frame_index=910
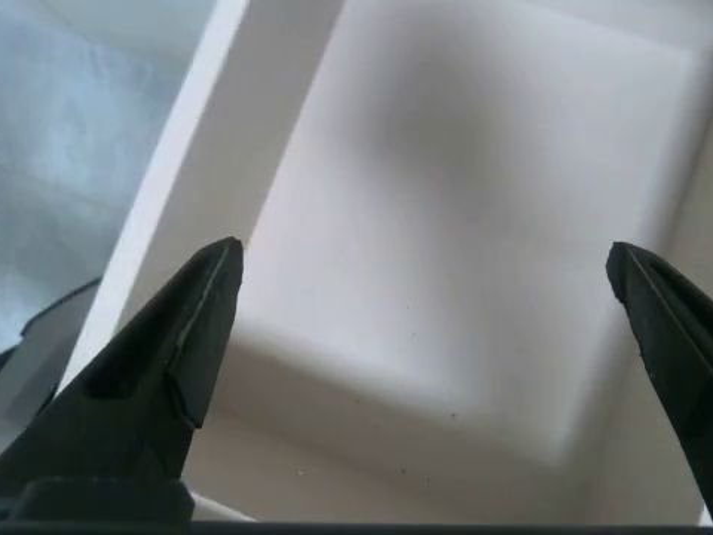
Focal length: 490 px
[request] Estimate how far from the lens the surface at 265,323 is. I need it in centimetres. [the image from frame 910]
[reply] 41.4 cm
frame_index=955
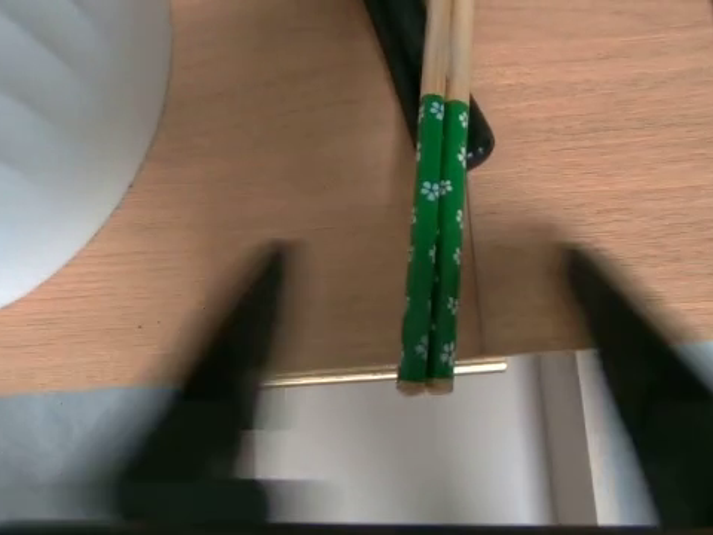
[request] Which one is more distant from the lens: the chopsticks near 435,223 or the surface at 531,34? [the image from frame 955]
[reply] the surface at 531,34
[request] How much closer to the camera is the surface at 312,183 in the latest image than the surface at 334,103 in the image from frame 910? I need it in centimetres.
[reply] 24.5 cm
